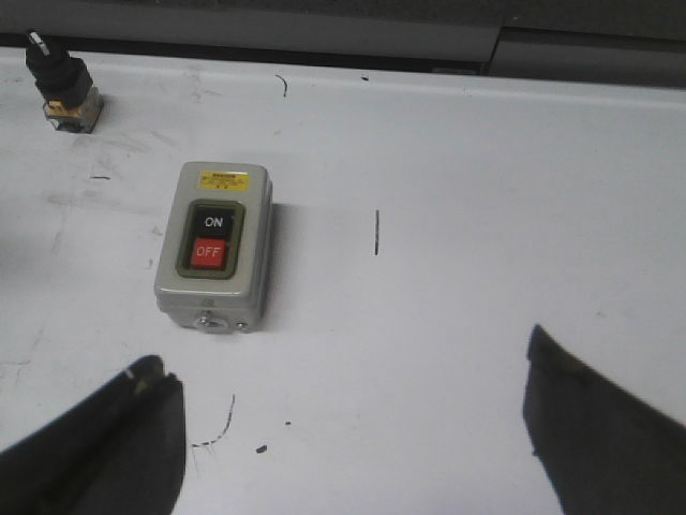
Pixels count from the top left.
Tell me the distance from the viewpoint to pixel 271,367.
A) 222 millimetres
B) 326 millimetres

B

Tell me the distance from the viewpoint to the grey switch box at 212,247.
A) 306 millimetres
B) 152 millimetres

A

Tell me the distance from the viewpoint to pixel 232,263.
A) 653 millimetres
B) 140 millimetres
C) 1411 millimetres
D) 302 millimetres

D

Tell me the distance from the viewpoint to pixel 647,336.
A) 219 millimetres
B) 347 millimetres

B

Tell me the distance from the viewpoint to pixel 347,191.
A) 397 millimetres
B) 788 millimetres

A

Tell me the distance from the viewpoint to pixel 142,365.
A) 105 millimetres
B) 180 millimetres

A

